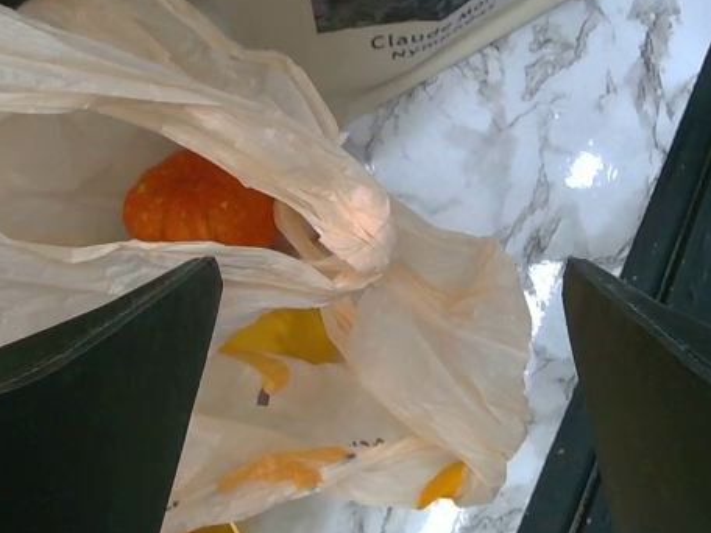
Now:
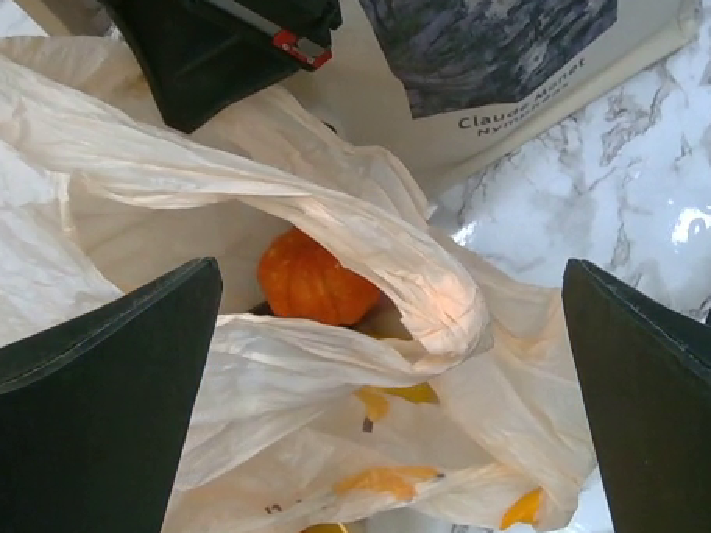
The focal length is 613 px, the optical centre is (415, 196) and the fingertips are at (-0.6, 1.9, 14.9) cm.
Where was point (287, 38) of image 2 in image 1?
out of view
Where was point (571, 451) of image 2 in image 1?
[500, 422]
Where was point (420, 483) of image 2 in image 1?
[325, 467]
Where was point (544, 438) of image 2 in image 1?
[471, 410]
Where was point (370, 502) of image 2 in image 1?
[266, 495]
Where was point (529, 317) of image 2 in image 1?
[452, 268]
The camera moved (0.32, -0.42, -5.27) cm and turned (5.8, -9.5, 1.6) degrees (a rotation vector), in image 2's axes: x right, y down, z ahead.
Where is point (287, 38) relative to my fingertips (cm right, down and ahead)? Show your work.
Match in image 1: out of view, so can't triangulate
Estimated depth ≈ 19.0 cm
Right of the camera = (x - centre x) * depth / focal length = (287 - 415) * 19.0 / 613 = -4.0 cm
Down from the camera = (y - centre y) * depth / focal length = (38 - 196) * 19.0 / 613 = -4.9 cm
Offset = (right, down, depth) - fingertips = (-4.0, -4.9, 19.0) - (-0.6, 1.9, 14.9) = (-3.4, -6.8, 4.1) cm
Between the fingers? no
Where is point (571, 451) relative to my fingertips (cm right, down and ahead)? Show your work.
Match in image 1: (500, 422)
Lens distortion: small
Without the rotation = (500, 422) rotated by (-5.8, 9.5, -1.6) degrees = (621, 502)
Shift in y = 502 - 451 = 51 px
Pixels from centre = 502 - 196 = 306 px
Depth = (focal length * move down - pixels from centre * move ahead) / shift = (613 * (-0.42) - 306 * (-5.27)) / 51 = (-257.46 - (-1612.62)) / 51 = 1355.16 / 51 = 26.6 cm
Right of the camera = (x - centre x) * depth / focal length = (571 - 415) * 26.6 / 613 = 6.8 cm
Down from the camera = (y - centre y) * depth / focal length = (451 - 196) * 26.6 / 613 = 11.1 cm
Offset = (right, down, depth) - fingertips = (6.8, 11.1, 26.6) - (-0.6, 1.9, 14.9) = (7.4, 9.2, 11.7) cm
Between the fingers? no
